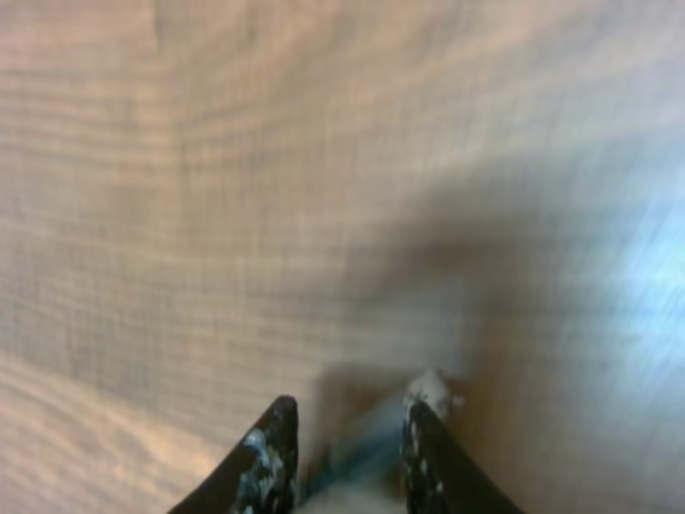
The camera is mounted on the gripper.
Taking the spot at pixel column 373, row 213 as the reference, the spot at pixel column 87, row 421 is farther away by 1.0 in.
The spot at pixel column 354, row 469 and the spot at pixel column 373, row 213 are 2.5 in apart.
Depth-wise, of the spot at pixel column 336, row 409 and the spot at pixel column 206, row 187, the nearer is the spot at pixel column 336, row 409.
The distance from the camera to the spot at pixel column 354, row 469 comes out to 4.4 in.
The z-distance from the camera to the spot at pixel column 620, row 107 is 3.9 in.
The spot at pixel column 570, row 306 is at a depth of 3.8 in.
From the spot at pixel column 87, row 421 to the spot at pixel column 620, row 107 it is 6.6 in.
